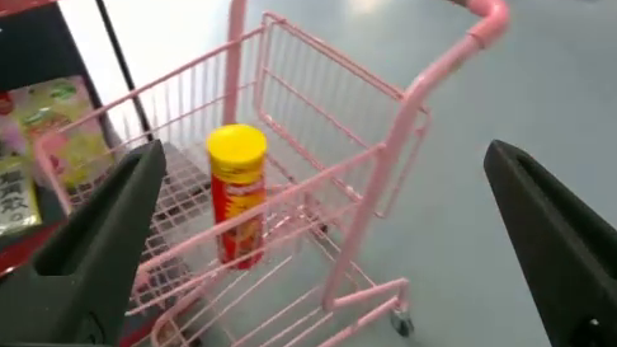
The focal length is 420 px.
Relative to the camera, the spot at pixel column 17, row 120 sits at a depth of 28.4 inches.
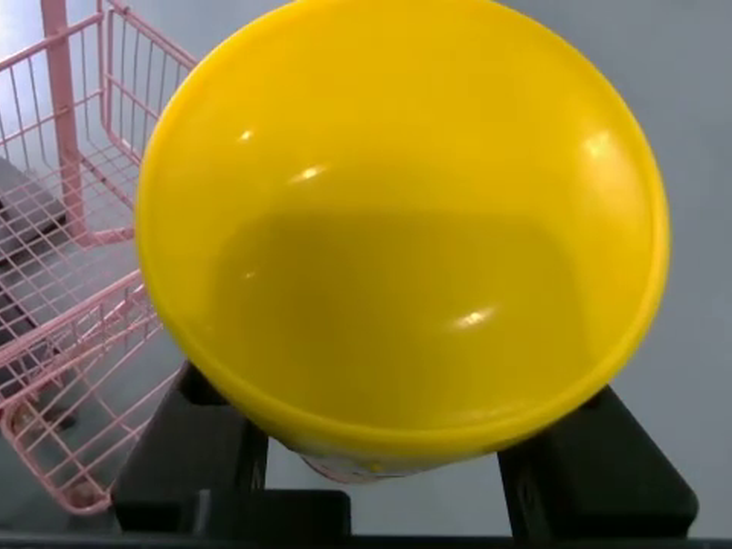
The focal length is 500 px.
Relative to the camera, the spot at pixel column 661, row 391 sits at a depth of 55.1 inches.
